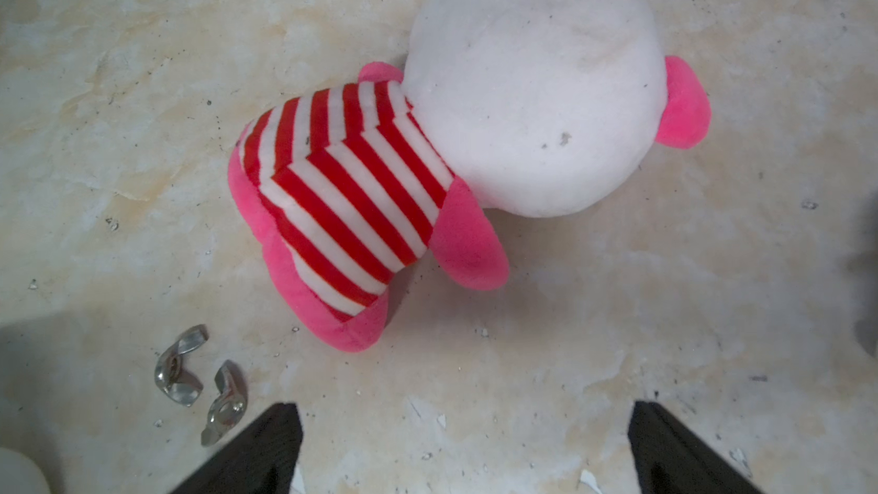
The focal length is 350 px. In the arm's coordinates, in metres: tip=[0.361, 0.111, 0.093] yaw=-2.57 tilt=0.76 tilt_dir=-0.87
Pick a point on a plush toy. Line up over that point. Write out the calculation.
Plush toy: at (528, 106)
Where the gripper would land: (473, 385)
Error right in the image ≈ 0.025 m
Error up in the image ≈ 0.093 m
Image right, in the arm's axes = (cos(yaw), sin(yaw)) = (cos(-2.57), sin(-2.57)) = (-0.841, -0.541)
Image up, in the arm's axes = (-sin(yaw), cos(yaw)) = (0.541, -0.841)
Move = error right · image right + error up · image up = 0.025 · (-0.841, -0.541) + 0.093 · (0.541, -0.841) = (0.029, -0.092) m
Goal = tip + move = (0.361, 0.111) + (0.029, -0.092) = (0.390, 0.019) m
Length of the move = √(0.029² + (-0.092)²) = 0.096 m
Already lined up (within 0.02 m)? 0.096 ≥ 0.02, so no
